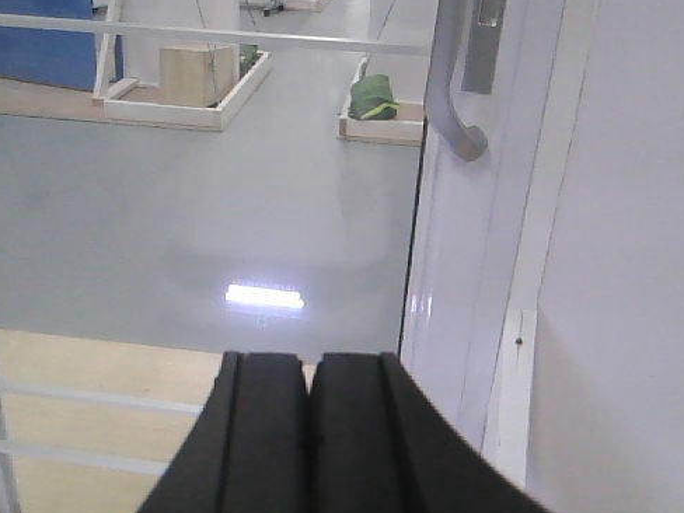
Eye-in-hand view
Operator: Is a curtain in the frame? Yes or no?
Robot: no
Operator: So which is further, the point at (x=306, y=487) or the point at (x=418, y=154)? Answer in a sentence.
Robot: The point at (x=418, y=154) is the more distant one.
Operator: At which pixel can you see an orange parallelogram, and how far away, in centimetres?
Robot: I can't find the orange parallelogram in this picture.
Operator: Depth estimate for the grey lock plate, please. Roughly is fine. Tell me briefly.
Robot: Somewhere near 60 cm.
